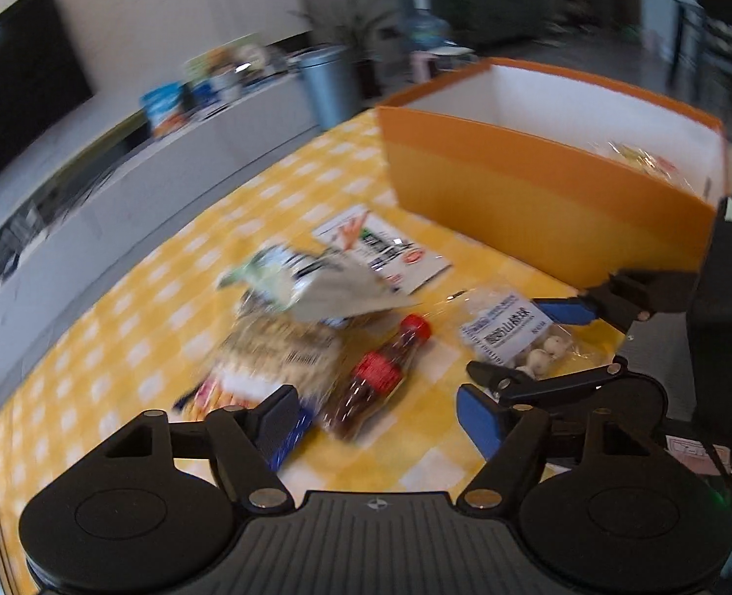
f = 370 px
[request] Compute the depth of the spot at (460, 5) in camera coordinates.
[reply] about 1.92 meters
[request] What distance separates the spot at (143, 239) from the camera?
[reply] about 1.36 meters
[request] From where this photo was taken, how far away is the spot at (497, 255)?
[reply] about 0.29 meters
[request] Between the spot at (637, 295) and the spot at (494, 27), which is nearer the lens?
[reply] the spot at (637, 295)
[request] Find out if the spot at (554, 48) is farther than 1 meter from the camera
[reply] yes
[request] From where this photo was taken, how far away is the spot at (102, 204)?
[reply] about 1.17 meters
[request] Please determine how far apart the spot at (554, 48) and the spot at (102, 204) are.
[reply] about 3.32 meters
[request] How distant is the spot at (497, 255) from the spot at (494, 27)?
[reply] about 2.76 meters
